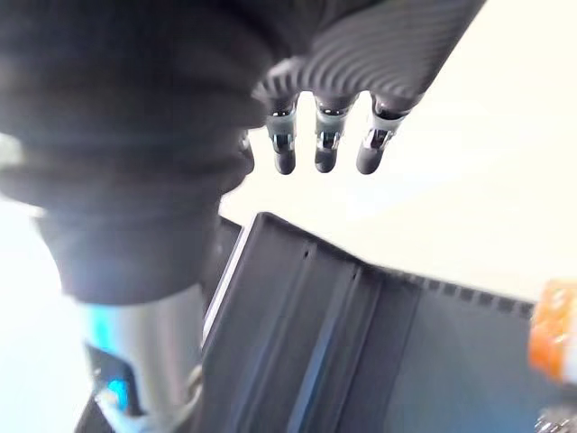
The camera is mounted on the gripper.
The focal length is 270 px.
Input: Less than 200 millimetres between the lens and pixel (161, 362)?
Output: yep
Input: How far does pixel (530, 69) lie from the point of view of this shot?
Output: approximately 210 millimetres
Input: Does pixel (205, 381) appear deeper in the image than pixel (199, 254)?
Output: yep
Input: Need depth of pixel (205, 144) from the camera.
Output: approximately 51 millimetres
